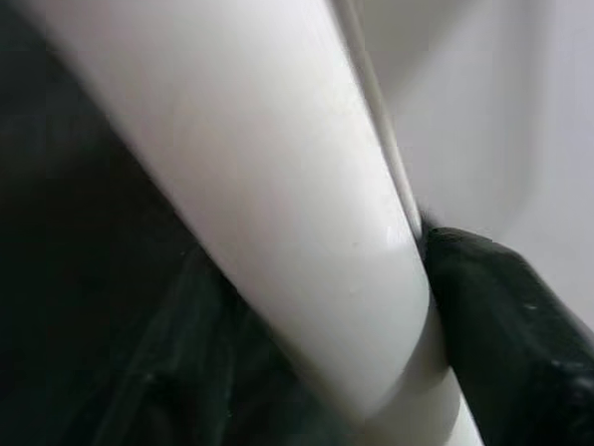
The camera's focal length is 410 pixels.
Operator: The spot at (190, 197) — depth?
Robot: 6.3 centimeters.
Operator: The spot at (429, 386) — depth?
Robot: 7.5 centimeters.
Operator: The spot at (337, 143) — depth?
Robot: 6.0 centimeters.
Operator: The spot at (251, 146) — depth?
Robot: 5.7 centimeters.
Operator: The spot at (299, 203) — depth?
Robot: 6.0 centimeters.
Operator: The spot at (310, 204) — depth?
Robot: 6.0 centimeters.
